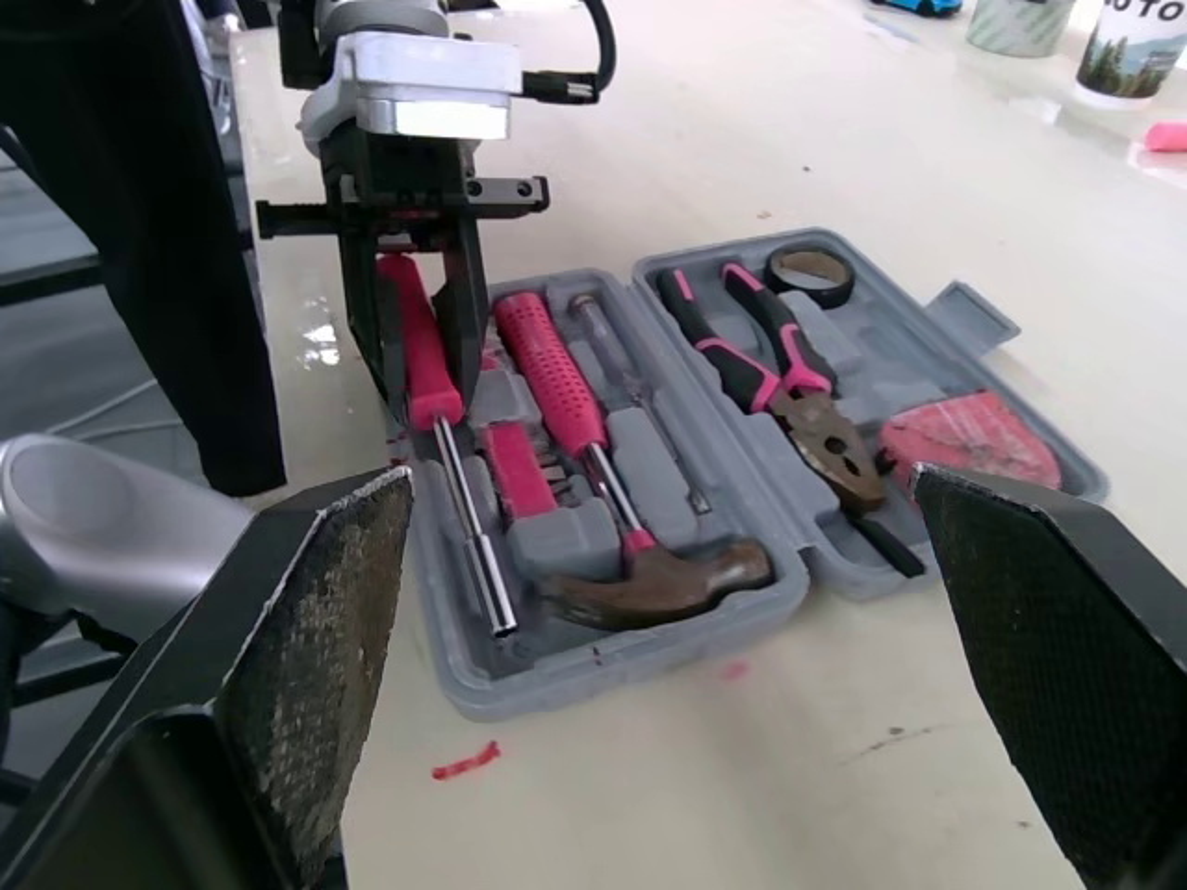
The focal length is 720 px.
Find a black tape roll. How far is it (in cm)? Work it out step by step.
Pixel: (792, 264)
Edges: (768, 259), (852, 289)
Size in the image = √((852 − 768)² + (289 − 259)²) = 89 px
Real size ≈ 4.5 cm
Distance = focal length × real size / size in the image = 720 × 4.5 / 89 = 36.4 cm
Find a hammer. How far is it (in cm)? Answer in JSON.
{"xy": [664, 588], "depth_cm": 23.5}
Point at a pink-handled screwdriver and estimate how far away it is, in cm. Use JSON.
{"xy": [434, 399], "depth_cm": 26.4}
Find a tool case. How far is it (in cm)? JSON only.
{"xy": [900, 353], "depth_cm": 32.7}
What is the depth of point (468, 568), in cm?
24.5
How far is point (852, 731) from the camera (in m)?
0.224
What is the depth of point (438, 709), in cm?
22.5
